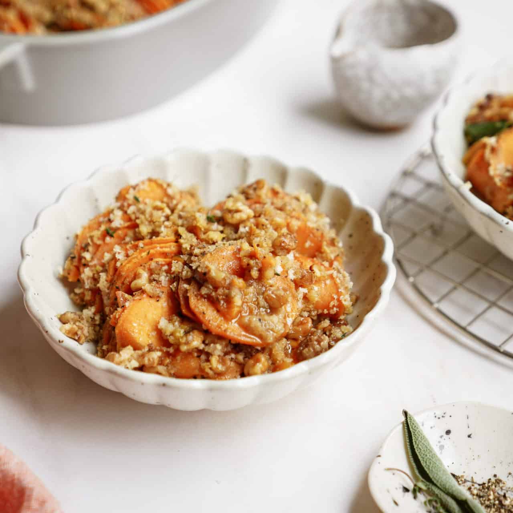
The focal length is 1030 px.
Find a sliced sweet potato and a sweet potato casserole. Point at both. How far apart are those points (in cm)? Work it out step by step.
Sliced sweet potato: pixel (250, 313), depth ≈ 43.2 cm
Sweet potato casserole: pixel (209, 282), depth ≈ 43.3 cm
Gap across the image ≈ 2.1 cm
Depth gap = 43.3 - 43.2 = 0.1 cm
Straight-line distance = sqrt(gap across the image^2 + depth gap^2) = sqrt(2.1^2 + 0.1^2) = 2.1 cm
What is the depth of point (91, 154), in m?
0.622
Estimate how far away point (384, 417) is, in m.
0.465
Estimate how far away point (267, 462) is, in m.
0.449
